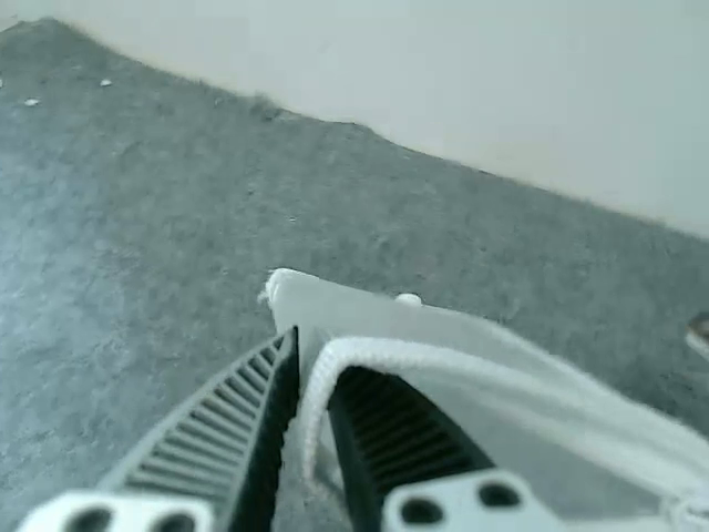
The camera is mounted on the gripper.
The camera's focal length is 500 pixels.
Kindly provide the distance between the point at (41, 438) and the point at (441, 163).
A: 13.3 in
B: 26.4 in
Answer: A
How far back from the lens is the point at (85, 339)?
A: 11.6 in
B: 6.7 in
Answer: A
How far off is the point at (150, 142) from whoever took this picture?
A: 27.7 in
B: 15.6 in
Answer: B
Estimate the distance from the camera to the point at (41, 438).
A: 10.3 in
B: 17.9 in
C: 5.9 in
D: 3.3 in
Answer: A
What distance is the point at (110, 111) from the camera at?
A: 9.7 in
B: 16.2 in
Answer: B
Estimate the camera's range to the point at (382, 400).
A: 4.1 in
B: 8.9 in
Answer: A
